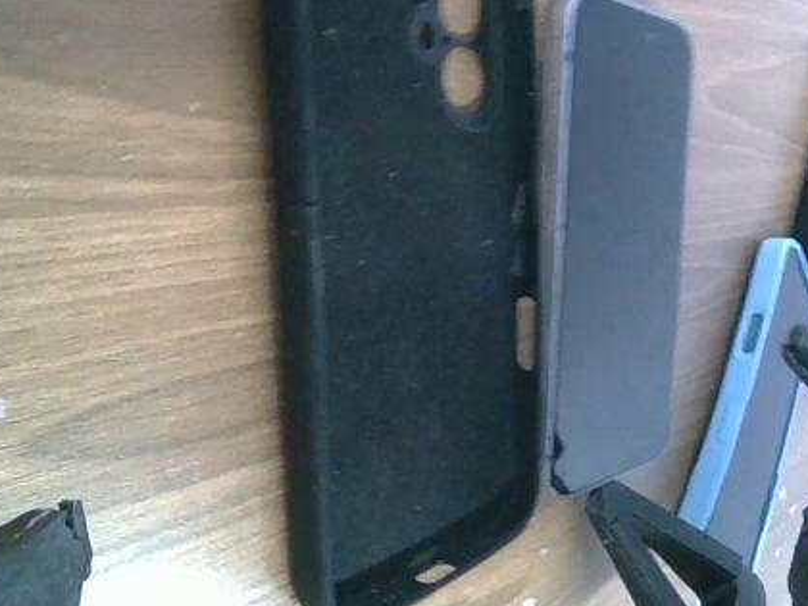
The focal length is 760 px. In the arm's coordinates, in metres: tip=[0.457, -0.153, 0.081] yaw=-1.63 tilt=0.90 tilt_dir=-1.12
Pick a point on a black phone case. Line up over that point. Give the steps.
Black phone case: at (404, 201)
Spot straight below the gripper: (185, 460)
Gap right in the image ~ 0.050 m
Gap up in the image ~ 0.048 m
Image right, in the arm's axes = (cos(yaw), sin(yaw)) = (cos(-1.63), sin(-1.63)) = (-0.059, -0.998)
Image up, in the arm's axes = (-sin(yaw), cos(yaw)) = (0.998, -0.059)
Move = gap right * image right + gap up * image up = 0.050 * (-0.059, -0.998) + 0.048 * (0.998, -0.059) = (0.045, -0.053) m
Goal = tip + move = (0.457, -0.153) + (0.045, -0.053) = (0.502, -0.206) m
Length of the move = sqrt(0.045**2 + (-0.053)**2) = 0.070 m
Lined up before the move (within 0.02 m)? 0.070 >= 0.02, so no
